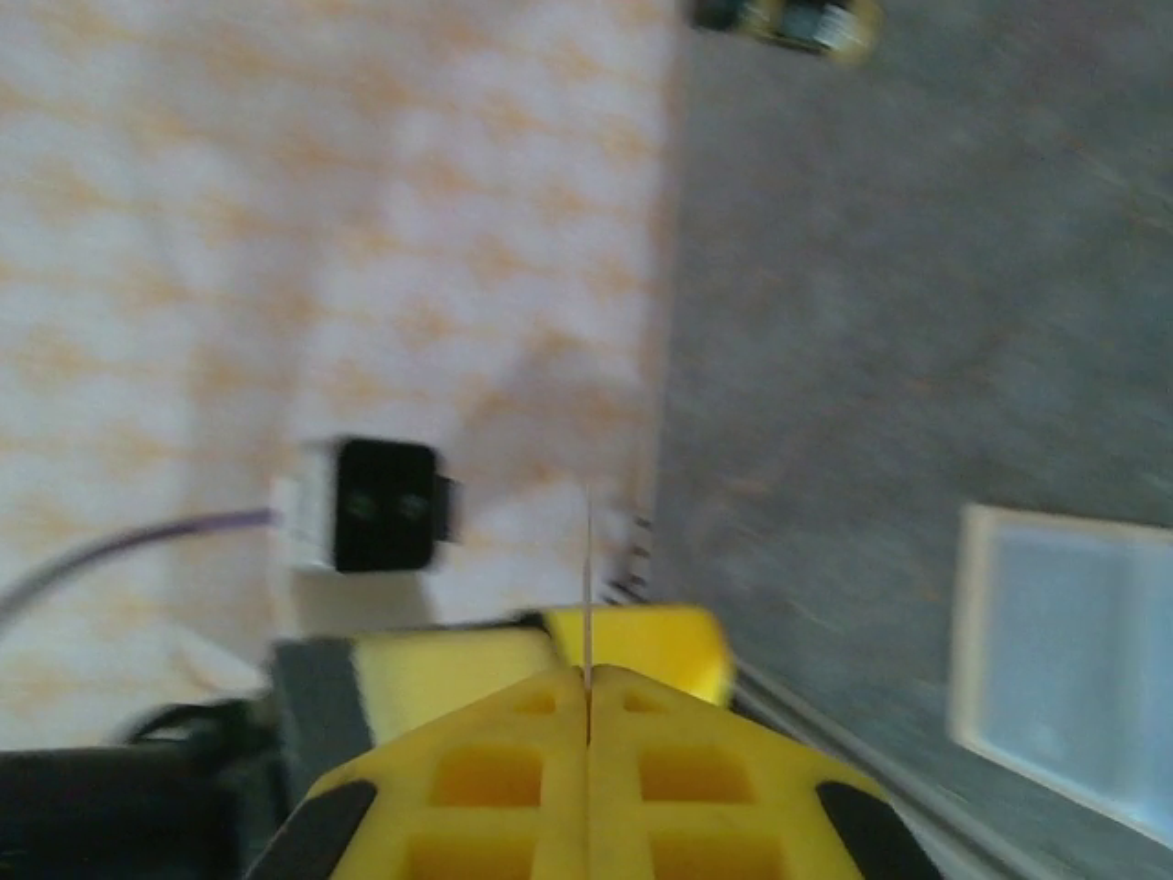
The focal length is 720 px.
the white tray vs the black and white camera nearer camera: The black and white camera.
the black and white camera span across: 0.05m.
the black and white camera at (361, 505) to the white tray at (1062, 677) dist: 0.27m.
